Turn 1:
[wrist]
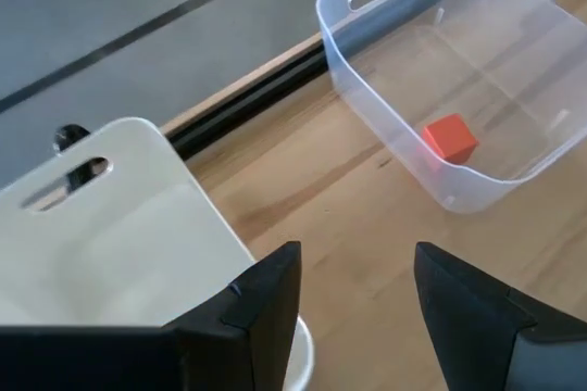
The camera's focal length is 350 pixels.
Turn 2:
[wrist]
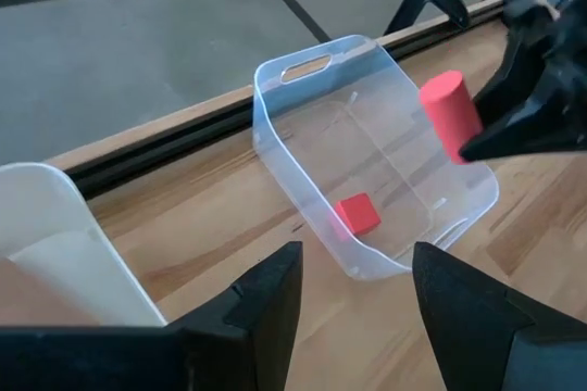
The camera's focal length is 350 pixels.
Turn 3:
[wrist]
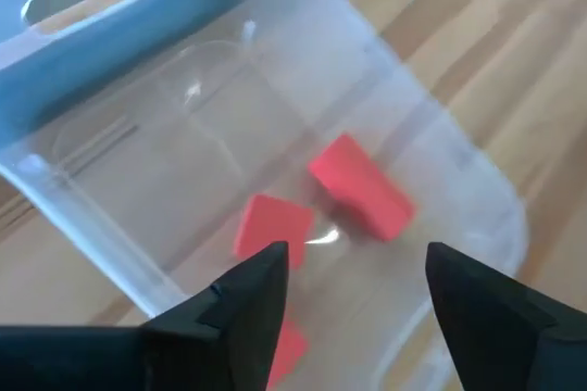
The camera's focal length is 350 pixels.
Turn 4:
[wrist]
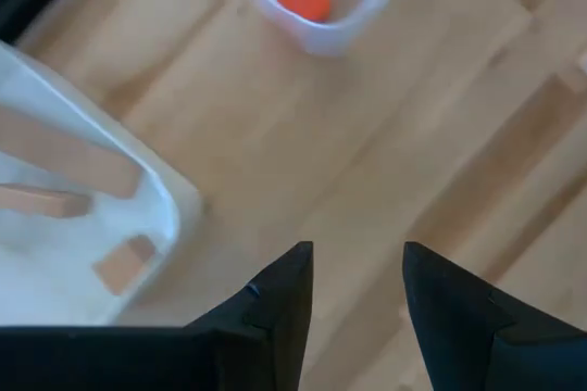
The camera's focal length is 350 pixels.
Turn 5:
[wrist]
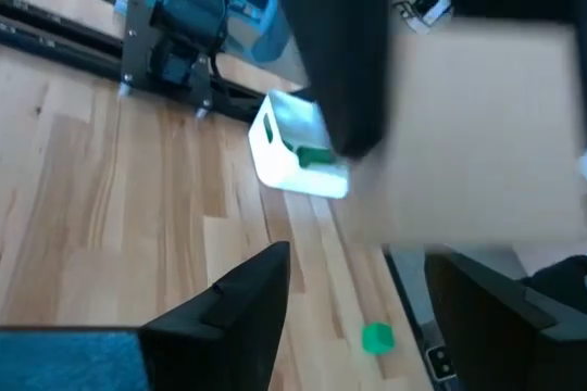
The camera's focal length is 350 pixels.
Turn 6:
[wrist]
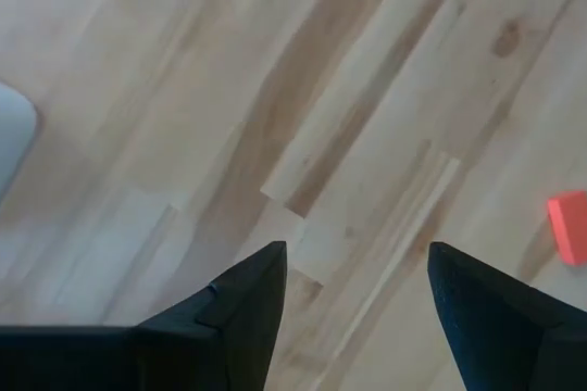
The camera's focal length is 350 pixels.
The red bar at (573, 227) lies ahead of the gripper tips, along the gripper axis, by 18 cm.
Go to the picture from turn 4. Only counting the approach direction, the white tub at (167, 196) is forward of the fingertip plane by 10 cm.
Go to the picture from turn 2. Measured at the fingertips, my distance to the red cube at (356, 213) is 19 cm.
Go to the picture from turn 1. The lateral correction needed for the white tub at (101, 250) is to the left.
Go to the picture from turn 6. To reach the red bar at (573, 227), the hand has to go right.
